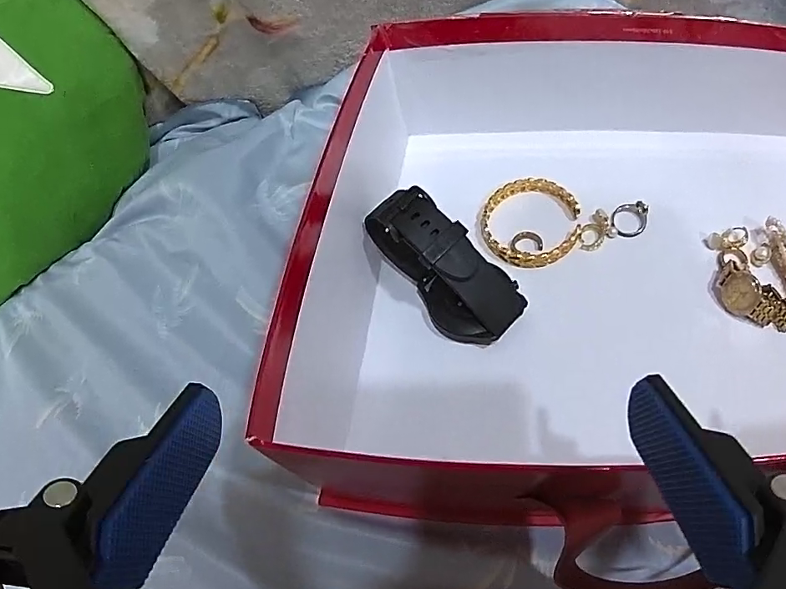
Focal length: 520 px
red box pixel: [304, 276]
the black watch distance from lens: 9 in
